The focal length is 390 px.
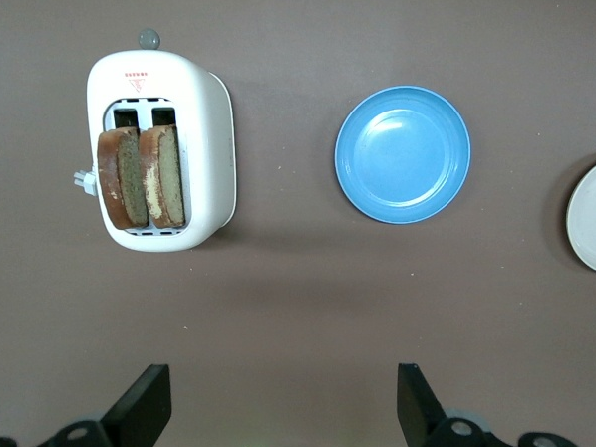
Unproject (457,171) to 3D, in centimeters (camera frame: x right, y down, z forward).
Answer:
(23.6, -7.6, 56.2)

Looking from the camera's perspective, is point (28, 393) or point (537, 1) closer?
point (537, 1)

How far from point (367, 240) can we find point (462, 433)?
0.510 metres

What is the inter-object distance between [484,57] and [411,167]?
18.8 centimetres

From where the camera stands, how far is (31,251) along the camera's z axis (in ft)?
2.022

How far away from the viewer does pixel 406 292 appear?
0.619 m

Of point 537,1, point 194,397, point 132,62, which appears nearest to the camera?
point 132,62

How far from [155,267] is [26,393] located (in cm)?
33.1

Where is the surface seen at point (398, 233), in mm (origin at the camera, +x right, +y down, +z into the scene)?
(157, 16, 601)

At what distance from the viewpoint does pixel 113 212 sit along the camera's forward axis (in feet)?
1.253

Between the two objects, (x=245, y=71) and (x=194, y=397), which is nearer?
(x=245, y=71)

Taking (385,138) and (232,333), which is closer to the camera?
(385,138)

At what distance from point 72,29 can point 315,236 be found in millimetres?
456

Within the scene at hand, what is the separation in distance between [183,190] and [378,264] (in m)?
0.326

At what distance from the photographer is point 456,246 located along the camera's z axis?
0.603 meters

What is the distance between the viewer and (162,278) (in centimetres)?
62.2

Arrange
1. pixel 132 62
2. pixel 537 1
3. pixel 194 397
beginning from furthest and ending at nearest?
pixel 194 397, pixel 537 1, pixel 132 62

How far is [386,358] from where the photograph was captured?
64.4cm

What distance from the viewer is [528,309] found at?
0.622 metres

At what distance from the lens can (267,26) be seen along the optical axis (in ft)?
1.785

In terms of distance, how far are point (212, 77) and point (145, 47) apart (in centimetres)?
8.8

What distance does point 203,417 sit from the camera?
0.673 meters

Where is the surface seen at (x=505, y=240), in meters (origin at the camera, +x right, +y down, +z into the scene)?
(0.330, 0.027, 0.600)
